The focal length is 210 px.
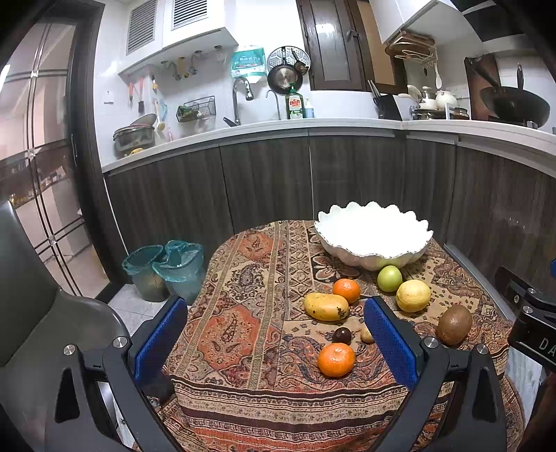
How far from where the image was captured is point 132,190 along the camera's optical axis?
1.020m

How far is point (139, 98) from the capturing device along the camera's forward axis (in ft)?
3.518

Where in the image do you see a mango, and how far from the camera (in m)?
(326, 306), 0.300 m

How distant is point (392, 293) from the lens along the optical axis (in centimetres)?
33.9

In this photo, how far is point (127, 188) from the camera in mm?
1016

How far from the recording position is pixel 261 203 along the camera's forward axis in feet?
3.238

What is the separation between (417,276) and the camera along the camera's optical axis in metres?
0.362

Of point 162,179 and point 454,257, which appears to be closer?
point 454,257

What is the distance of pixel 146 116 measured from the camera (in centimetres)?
100.7

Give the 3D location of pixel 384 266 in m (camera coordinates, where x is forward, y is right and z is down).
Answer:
(0.357, 0.200, 0.056)

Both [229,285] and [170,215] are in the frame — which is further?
[170,215]

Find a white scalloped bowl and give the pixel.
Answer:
[374,236]

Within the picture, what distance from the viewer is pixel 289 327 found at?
1.005ft

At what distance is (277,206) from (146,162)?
29.04 inches

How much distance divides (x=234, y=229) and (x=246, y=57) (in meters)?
1.164

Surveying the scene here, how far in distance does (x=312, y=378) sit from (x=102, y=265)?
1.490 meters

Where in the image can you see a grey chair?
(41,313)

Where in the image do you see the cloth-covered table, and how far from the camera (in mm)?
(243,313), 342 mm

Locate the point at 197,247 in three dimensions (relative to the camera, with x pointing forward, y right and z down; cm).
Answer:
(110.1, -42.3, 6.1)

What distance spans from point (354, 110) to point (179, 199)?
1.230 metres
